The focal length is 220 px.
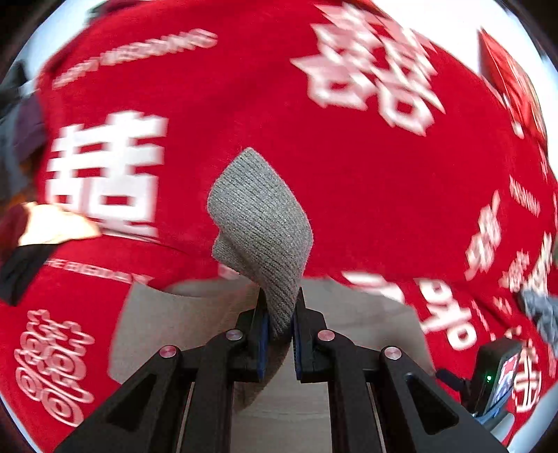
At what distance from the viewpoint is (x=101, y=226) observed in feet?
1.09

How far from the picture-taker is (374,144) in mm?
277

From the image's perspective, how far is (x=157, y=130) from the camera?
11.27 inches

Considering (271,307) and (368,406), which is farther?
(271,307)

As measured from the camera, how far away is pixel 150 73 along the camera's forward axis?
0.800 ft

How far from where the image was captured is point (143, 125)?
0.28 m

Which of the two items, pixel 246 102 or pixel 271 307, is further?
pixel 246 102

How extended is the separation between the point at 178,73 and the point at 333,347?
16.14 inches

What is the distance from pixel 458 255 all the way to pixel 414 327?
0.638 ft

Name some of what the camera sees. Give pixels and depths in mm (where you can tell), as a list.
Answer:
- red pillow [513,80]
- red bed cover [349,174]: 292 mm
- green light [489,377]
- grey garment [167,331]: 248 mm

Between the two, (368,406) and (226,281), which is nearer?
(368,406)

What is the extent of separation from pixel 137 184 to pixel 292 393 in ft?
1.32

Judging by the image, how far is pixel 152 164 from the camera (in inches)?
12.08

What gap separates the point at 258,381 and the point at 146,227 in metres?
0.38

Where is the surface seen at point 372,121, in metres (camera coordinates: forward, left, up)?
(0.267, -0.139, 0.172)

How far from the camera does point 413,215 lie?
0.31 metres

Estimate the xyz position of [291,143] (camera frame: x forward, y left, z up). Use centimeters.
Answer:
(28.7, -1.7, 13.3)

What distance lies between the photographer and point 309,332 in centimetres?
8.2
